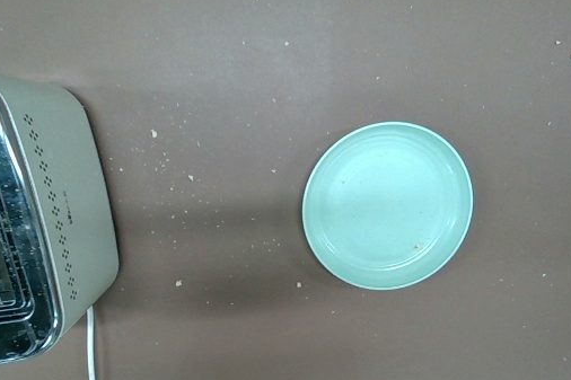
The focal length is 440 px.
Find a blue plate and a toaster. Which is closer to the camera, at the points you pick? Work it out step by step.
Blue plate: at (387, 197), depth ~ 52.1 cm
Toaster: at (8, 250), depth ~ 35.1 cm
Depths: 35.1 < 52.1
Answer: toaster
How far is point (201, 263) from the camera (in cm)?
54.6
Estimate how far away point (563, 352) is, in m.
0.580
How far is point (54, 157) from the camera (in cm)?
39.3
